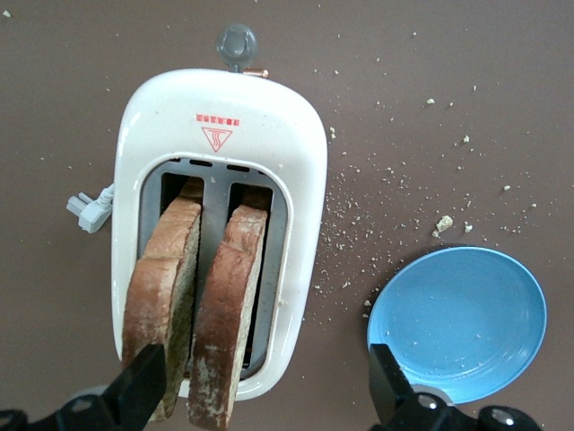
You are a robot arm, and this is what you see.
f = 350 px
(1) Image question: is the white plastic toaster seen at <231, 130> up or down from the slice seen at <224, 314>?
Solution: up
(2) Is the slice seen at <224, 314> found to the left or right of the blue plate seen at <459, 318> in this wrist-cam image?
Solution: left
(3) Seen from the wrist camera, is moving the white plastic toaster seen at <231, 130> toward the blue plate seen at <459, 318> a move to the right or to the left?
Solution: right
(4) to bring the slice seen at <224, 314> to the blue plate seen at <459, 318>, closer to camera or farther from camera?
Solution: farther
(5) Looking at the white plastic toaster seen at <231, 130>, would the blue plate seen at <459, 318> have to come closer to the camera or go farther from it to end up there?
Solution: closer
